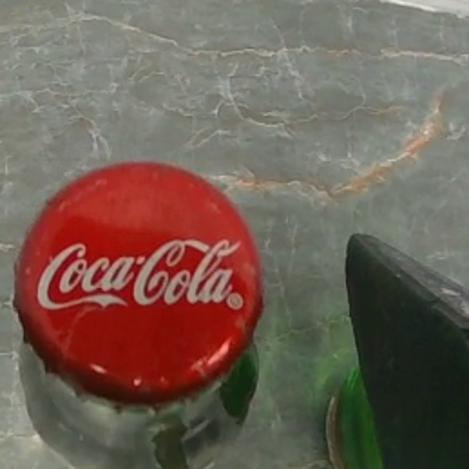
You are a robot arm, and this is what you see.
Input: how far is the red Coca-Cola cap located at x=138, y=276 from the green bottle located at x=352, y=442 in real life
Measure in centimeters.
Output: 20.2 cm.
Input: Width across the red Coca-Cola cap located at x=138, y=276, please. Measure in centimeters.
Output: 2.6 cm.
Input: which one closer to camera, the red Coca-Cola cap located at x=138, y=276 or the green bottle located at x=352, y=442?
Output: The red Coca-Cola cap.
